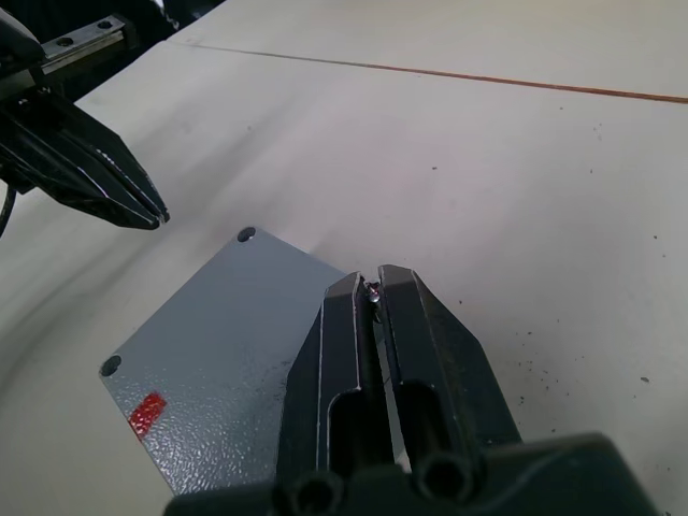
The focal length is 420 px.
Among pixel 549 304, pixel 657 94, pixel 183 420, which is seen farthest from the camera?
pixel 657 94

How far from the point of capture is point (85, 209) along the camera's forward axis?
0.507 feet

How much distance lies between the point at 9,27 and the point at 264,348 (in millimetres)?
141

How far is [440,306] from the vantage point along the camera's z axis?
85 millimetres

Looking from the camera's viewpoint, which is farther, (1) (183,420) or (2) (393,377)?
(1) (183,420)

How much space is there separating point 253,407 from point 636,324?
4.64 inches

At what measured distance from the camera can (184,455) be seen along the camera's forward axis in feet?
0.320

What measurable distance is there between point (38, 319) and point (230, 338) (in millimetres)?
174

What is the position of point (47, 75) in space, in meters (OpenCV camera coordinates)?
(-0.113, -0.069, 0.158)

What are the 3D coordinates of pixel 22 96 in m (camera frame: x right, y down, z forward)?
(-0.121, -0.060, 0.155)

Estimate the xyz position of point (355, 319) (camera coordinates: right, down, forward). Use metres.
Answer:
(0.002, 0.013, 0.088)

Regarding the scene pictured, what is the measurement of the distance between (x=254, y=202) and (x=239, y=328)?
0.388ft

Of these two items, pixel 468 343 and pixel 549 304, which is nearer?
pixel 468 343

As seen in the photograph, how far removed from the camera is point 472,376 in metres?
0.065

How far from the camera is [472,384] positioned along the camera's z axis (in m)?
0.064

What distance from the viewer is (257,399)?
0.103 meters

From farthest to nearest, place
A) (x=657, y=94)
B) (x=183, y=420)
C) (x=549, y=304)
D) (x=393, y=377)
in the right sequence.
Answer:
1. (x=657, y=94)
2. (x=549, y=304)
3. (x=183, y=420)
4. (x=393, y=377)

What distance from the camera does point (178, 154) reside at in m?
0.283

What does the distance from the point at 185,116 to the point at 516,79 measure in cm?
23.3

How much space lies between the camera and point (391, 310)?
0.260 ft

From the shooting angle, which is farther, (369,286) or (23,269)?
(23,269)

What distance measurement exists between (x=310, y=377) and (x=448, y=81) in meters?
0.218

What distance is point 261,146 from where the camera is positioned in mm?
256
